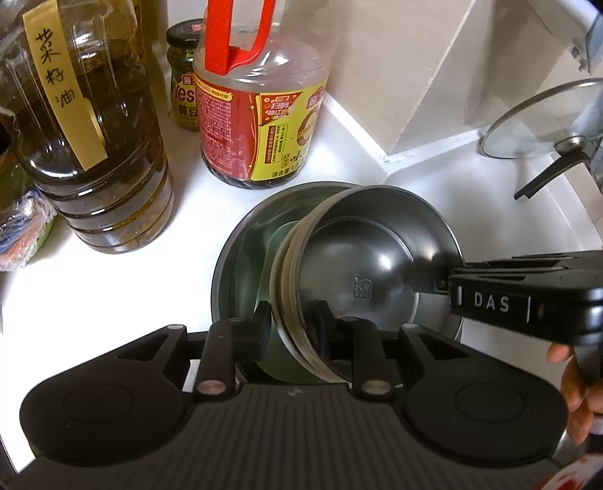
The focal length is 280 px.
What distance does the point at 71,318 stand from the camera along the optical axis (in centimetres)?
18.6

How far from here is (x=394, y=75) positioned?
0.20 metres

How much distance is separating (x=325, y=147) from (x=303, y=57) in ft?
0.48

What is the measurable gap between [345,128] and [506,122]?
227 mm

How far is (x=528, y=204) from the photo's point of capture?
1.236ft

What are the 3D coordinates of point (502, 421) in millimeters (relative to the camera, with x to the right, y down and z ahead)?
(45, 40, 38)

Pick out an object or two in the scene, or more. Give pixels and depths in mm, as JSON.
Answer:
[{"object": "counter", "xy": [151, 287], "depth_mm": 217}, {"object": "oil bottle", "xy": [98, 158], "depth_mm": 132}, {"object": "stacked bowls", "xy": [362, 287], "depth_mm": 182}, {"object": "larger grey bowl", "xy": [241, 256], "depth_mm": 212}]

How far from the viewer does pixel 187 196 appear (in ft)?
0.86

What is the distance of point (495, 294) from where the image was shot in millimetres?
93

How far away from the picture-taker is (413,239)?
0.17 meters

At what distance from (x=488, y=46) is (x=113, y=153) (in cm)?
30.0

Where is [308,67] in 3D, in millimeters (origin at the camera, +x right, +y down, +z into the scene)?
(10, -122, 176)

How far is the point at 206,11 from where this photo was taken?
127mm

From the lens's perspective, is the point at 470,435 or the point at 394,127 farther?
the point at 394,127

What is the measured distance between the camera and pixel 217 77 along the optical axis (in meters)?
0.17

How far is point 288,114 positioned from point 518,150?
0.51 m

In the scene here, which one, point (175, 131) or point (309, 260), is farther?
point (175, 131)

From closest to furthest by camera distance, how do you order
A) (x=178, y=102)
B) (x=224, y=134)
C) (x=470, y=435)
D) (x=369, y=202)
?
1. (x=470, y=435)
2. (x=369, y=202)
3. (x=224, y=134)
4. (x=178, y=102)
